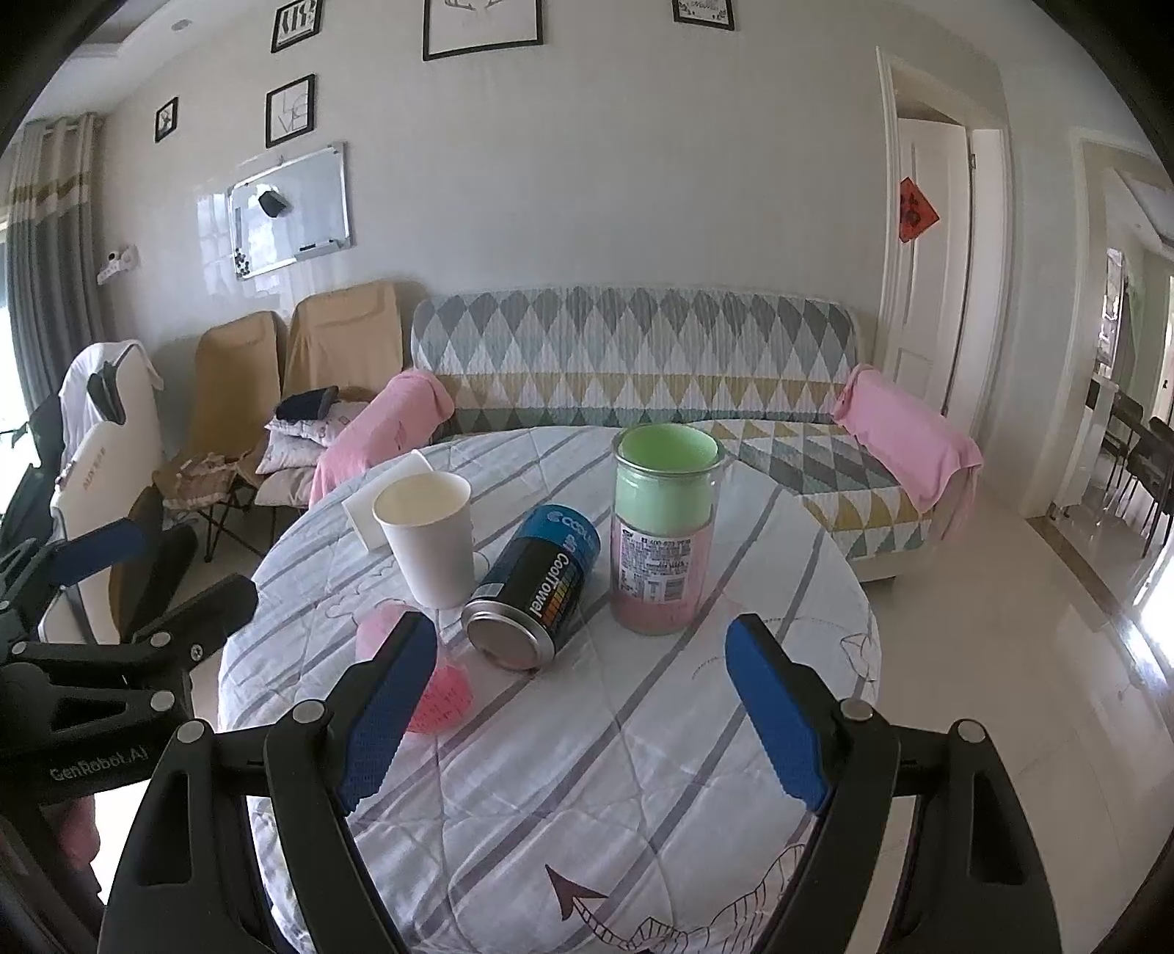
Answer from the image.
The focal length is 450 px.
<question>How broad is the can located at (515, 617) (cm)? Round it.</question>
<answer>6 centimetres</answer>
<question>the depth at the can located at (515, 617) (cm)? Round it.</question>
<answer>26 centimetres or so.</answer>
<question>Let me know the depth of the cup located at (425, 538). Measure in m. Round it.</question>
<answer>0.28 metres or so.</answer>
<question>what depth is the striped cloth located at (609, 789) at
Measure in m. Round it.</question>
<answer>The striped cloth located at (609, 789) sits about 0.21 metres away.</answer>
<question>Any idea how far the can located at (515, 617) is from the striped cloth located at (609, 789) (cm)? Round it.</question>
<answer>About 11 centimetres apart.</answer>
